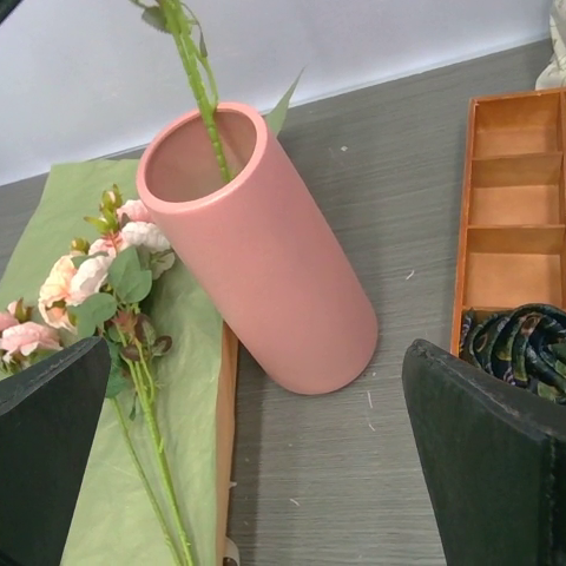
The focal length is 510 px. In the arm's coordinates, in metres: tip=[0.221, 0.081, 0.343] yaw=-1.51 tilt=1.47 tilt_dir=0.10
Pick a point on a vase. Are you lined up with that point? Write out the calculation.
Vase: at (248, 232)
Going straight down, the gripper lands at: (410, 525)
Error right in the picture ≈ -0.040 m
Error up in the picture ≈ 0.127 m
Picture right, in the arm's axes = (cos(yaw), sin(yaw)) = (cos(-1.51), sin(-1.51)) = (0.061, -0.998)
Picture up, in the arm's axes = (-sin(yaw), cos(yaw)) = (0.998, 0.061)
Move = error right * picture right + error up * picture up = -0.040 * (0.061, -0.998) + 0.127 * (0.998, 0.061) = (0.124, 0.048) m
New position = tip + move = (0.221, 0.081) + (0.124, 0.048) = (0.345, 0.129) m
Length of the move = sqrt(0.124^2 + 0.048^2) = 0.133 m
Lined up (within 0.02 m)? 0.133 >= 0.02, so no
